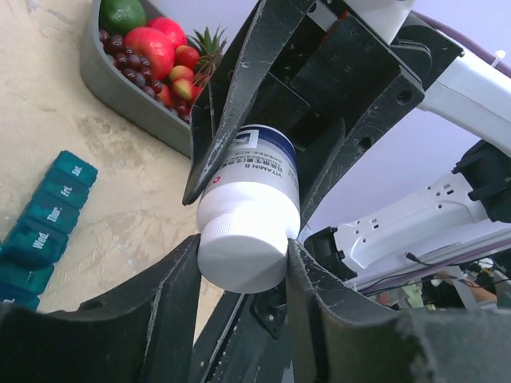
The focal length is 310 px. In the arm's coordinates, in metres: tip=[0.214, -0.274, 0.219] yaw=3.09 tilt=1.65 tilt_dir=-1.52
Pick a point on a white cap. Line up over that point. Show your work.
White cap: at (242, 258)
Going straight down, the gripper lands at: (33, 359)
Error right in the image ~ -0.010 m (as if seen from straight overhead; perspective puts the point's pixel right of the landing spot)
Error up in the image ~ -0.019 m (as if seen from straight overhead; perspective puts the point's pixel above the landing spot)
Image right, in the arm's axes = (cos(yaw), sin(yaw)) = (cos(3.09), sin(3.09)) = (-0.999, 0.052)
Image up, in the arm's axes = (-sin(yaw), cos(yaw)) = (-0.052, -0.999)
Move = error right * image right + error up * image up = -0.010 * (-0.999, 0.052) + (-0.019) * (-0.052, -0.999) = (0.011, 0.018) m
Goal = tip + move = (0.214, -0.274) + (0.011, 0.018) = (0.225, -0.256) m
Distance to move = sqrt(0.011**2 + 0.018**2) = 0.021 m
Lined up already (within 0.02 m)? 0.021 >= 0.02, so no
